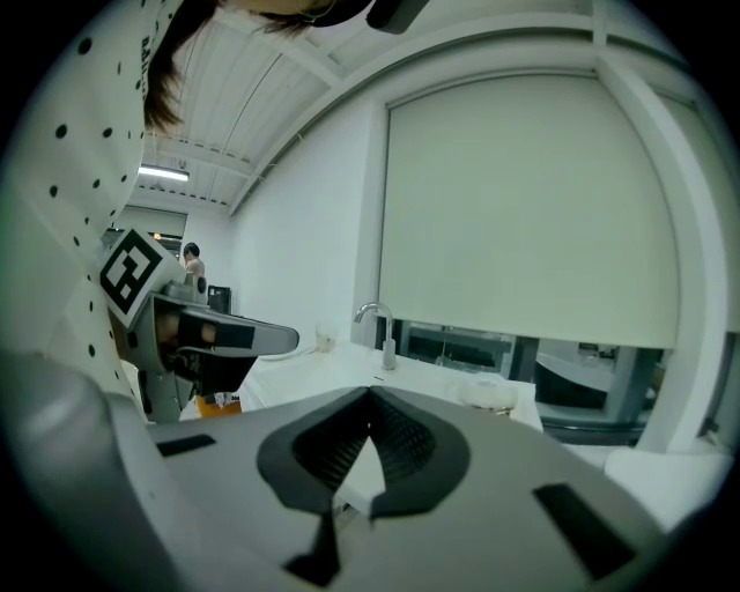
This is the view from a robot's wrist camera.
Prompt: Say which is nearer to the lens: pixel (259, 171) or pixel (498, 224). Tell me briefly.
Response: Comparing pixel (259, 171) with pixel (498, 224), the nearer to the camera is pixel (498, 224).

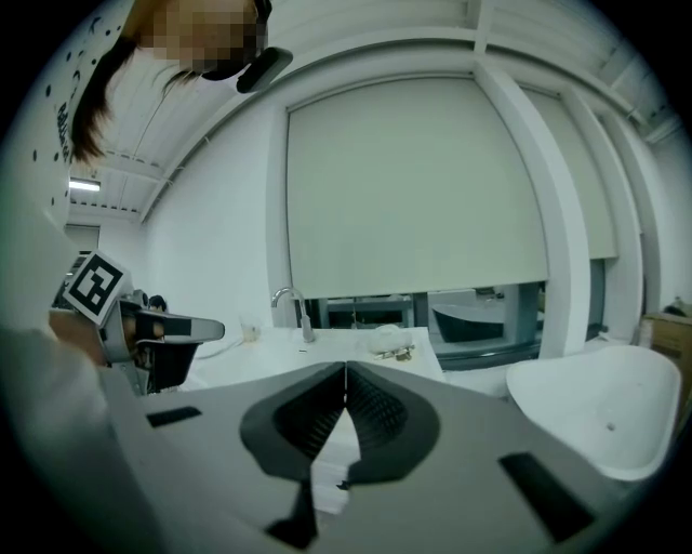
Prompt: Say which is nearer to the lens: pixel (426, 248) or pixel (257, 351). Tell me briefly.
Response: Comparing pixel (426, 248) with pixel (257, 351), the nearer to the camera is pixel (257, 351).

